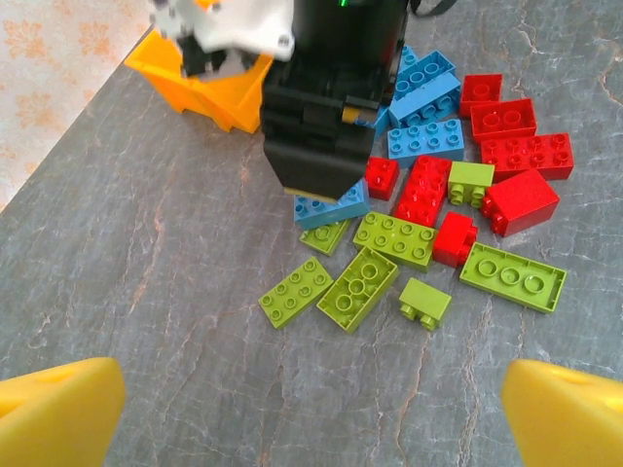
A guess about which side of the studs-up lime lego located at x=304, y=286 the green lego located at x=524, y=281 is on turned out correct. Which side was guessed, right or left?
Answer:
right
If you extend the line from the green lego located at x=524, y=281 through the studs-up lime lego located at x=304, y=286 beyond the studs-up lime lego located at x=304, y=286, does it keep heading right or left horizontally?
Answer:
left
